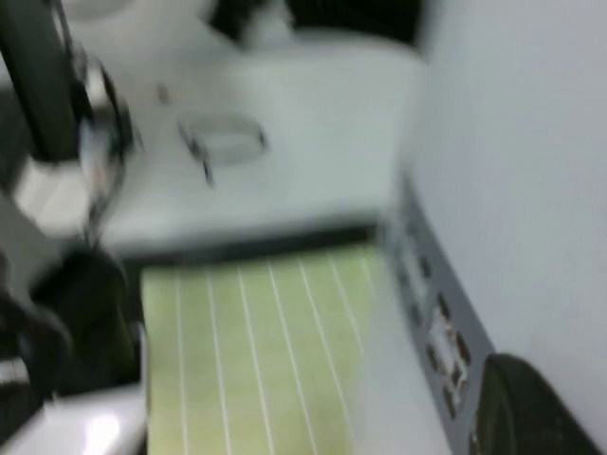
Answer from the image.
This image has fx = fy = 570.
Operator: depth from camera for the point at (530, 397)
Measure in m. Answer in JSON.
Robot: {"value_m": 0.093}
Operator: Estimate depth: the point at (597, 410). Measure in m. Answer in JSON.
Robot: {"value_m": 0.091}
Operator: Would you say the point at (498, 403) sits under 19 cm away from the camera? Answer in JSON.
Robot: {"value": true}
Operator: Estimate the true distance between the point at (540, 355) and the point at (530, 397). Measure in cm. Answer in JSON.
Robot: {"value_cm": 1.9}
